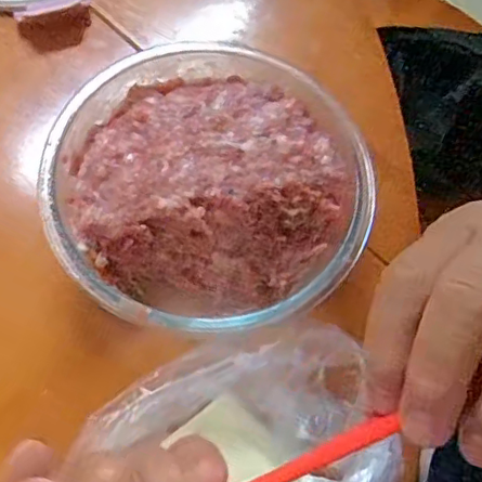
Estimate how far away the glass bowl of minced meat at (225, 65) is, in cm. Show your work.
Endpoints: (37, 188), (378, 188)
True size ≈ 19.3 cm
Apparent size = 378 − 37 = 341 px
Focal length ≈ 610 px
Distance from the camera = focal length × true size ÷ apparent size = 610 × 19.3 ÷ 341 = 34.5 cm
